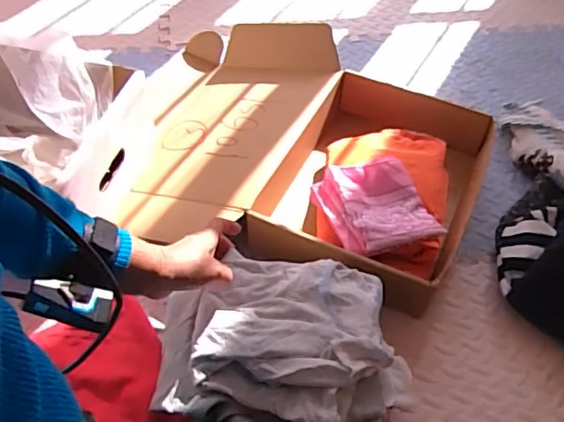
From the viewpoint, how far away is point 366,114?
1000 millimetres

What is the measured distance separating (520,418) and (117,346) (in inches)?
19.57

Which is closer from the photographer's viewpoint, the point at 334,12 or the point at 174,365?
the point at 174,365

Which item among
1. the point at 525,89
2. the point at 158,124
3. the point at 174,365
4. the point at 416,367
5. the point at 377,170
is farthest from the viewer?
the point at 525,89

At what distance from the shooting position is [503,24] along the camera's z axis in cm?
124.6

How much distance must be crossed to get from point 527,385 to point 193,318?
16.66 inches

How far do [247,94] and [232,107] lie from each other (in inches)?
1.54

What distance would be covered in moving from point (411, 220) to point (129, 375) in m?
0.419

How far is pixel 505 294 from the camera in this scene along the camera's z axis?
0.767 m

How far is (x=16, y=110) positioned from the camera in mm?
906

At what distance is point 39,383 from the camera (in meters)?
0.303

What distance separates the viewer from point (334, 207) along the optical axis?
30.68 inches

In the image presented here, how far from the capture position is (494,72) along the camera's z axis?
3.733ft

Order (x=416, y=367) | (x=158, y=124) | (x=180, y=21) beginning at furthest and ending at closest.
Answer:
(x=180, y=21) > (x=158, y=124) > (x=416, y=367)

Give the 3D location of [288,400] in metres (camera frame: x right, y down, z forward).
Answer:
(0.007, 0.194, 0.583)

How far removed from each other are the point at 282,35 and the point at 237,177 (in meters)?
0.352

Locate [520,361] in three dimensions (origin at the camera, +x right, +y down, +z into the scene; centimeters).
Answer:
(30.6, 19.4, 73.2)

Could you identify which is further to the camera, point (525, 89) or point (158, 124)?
point (525, 89)

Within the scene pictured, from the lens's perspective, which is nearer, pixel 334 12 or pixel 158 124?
pixel 158 124

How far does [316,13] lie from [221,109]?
418mm

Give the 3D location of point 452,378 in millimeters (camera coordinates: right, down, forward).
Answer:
(214, 211, 716)

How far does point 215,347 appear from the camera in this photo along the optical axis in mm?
585

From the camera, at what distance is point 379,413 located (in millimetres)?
606
